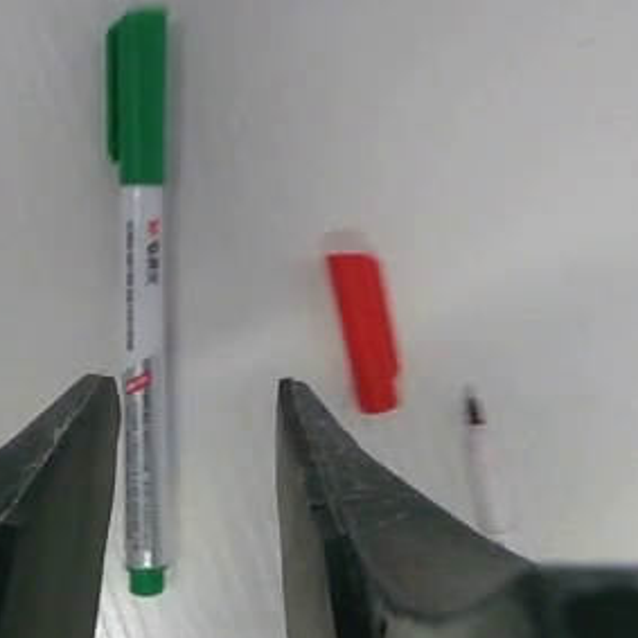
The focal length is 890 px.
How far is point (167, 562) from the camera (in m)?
0.22
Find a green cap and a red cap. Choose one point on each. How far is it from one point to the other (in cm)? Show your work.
Green cap: at (136, 39), depth ~ 20.5 cm
Red cap: at (357, 276), depth ~ 21.8 cm
Gap in the image plane ~ 7.6 cm
Depth gap = 21.8 - 20.5 = 1.3 cm
Distance = sqrt(gap in the image plane**2 + depth gap**2) = sqrt(7.6**2 + 1.3**2) = 7.7 cm
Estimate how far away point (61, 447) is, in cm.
10.7
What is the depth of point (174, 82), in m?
0.22
